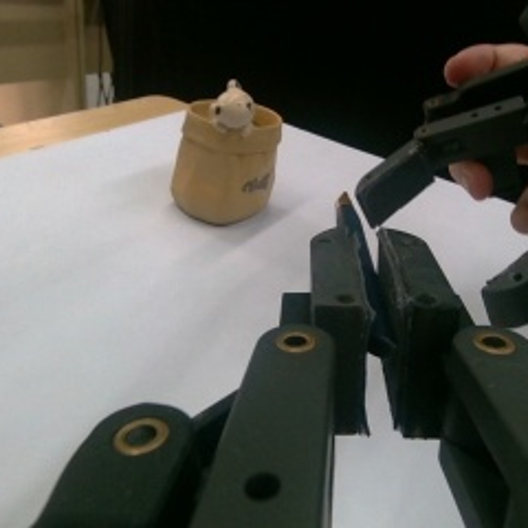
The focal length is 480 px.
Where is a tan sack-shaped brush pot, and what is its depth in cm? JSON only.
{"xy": [225, 166], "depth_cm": 34.8}
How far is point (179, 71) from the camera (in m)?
1.374
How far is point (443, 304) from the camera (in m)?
0.081
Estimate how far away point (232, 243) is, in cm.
35.7
